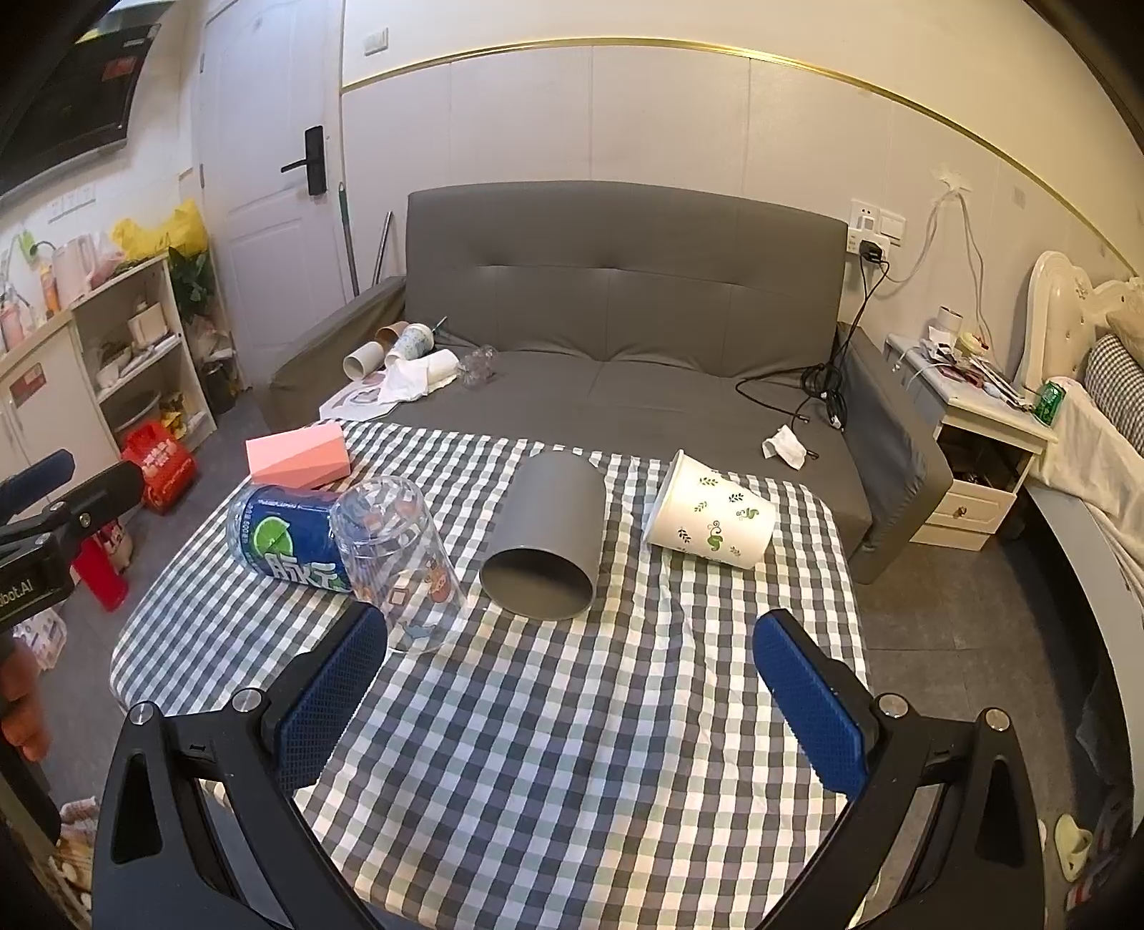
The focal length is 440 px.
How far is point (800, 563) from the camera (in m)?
0.314
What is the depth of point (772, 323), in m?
0.938
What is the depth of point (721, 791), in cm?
18.6
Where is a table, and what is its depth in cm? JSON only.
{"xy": [573, 752], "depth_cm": 20.8}
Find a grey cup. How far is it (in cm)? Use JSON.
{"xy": [548, 548], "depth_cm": 23.9}
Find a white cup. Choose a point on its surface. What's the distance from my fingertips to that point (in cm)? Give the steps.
Where the fingertips would meet: at (576, 602), depth ≈ 12.9 cm
White cup: at (712, 519), depth ≈ 28.1 cm
Ahead = object depth − fingertip depth = 28.1 − 12.9 = 15.2 cm
Right of the fingertips ≈ 9.1 cm
Down from the fingertips ≈ -1.1 cm
Total distance = √(ahead² + right² + down²) = √(15.2² + 9.1² + (-1.1)²) = 17.7 cm
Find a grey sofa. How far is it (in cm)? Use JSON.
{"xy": [623, 287], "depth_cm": 98.5}
